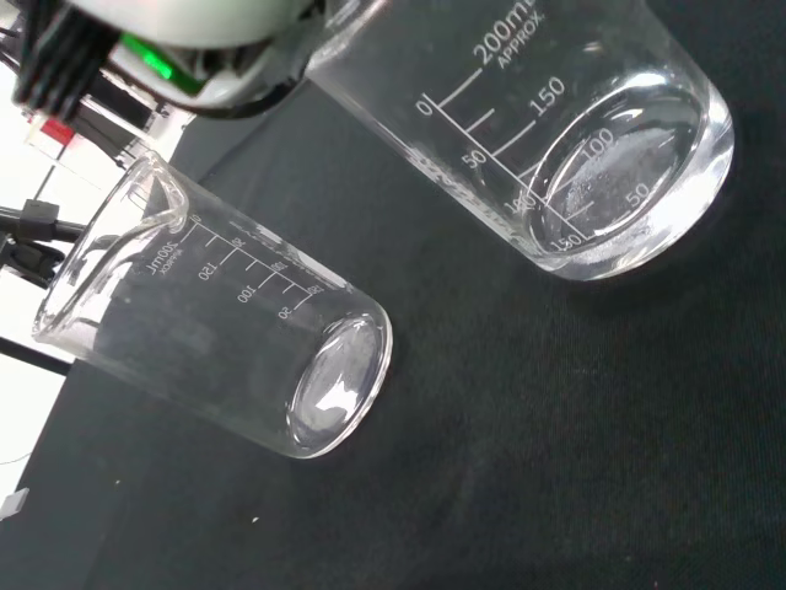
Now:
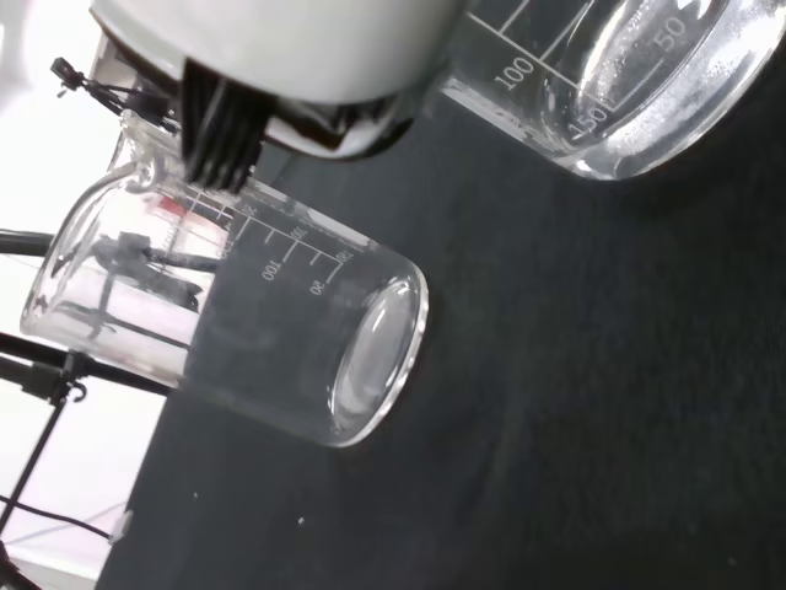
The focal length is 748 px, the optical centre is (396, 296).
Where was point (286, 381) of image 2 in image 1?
[262, 399]
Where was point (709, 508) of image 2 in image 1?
[640, 545]
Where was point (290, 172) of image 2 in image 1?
[223, 171]
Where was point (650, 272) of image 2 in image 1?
[598, 359]
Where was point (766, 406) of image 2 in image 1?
[684, 477]
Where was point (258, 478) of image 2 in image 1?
[199, 474]
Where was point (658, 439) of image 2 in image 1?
[603, 490]
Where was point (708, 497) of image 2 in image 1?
[639, 537]
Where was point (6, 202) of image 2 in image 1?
out of view
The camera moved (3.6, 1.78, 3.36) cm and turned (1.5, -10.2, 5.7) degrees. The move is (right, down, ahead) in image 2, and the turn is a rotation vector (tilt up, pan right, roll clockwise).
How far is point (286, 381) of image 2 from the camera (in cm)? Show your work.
In image 1: (262, 399)
Lens distortion: small
Without the rotation = (262, 399) rotated by (-1.5, 10.2, -5.7) degrees = (408, 424)
Disparity in x = 408 - 286 = 122 px
Pixels from centre = 408 - 396 = 12 px
Depth = (focal length · move right - pixels from centre · move ahead) / disparity = (748 · 3.6 - 12 · 3.36) / 122 = (2692.8 - 40.32) / 122 = 2652.48 / 122 = 21.7 cm
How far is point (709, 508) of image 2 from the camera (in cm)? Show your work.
In image 1: (640, 545)
Lens distortion: small
Without the rotation = (640, 545) rotated by (-1.5, 10.2, -5.7) degrees = (829, 554)
Disparity in x = 829 - 709 = 120 px
Pixels from centre = 829 - 396 = 433 px
Depth = (focal length · move right - pixels from centre · move ahead) / disparity = (748 · 3.6 - 433 · 3.36) / 120 = (2692.8 - 1454.88) / 120 = 1237.92 / 120 = 10.3 cm
